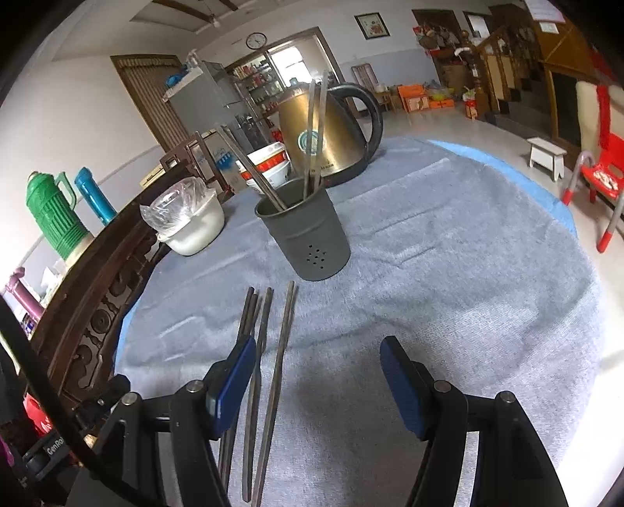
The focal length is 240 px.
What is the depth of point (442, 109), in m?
2.666
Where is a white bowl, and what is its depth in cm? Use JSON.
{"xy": [204, 226], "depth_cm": 47.7}
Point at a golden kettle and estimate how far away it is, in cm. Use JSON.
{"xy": [347, 152], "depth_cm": 40.9}
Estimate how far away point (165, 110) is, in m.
1.905
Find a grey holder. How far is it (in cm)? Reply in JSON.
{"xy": [308, 233], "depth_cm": 23.6}
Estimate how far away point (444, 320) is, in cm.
18.3
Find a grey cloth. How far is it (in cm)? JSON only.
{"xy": [484, 288], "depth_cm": 18.4}
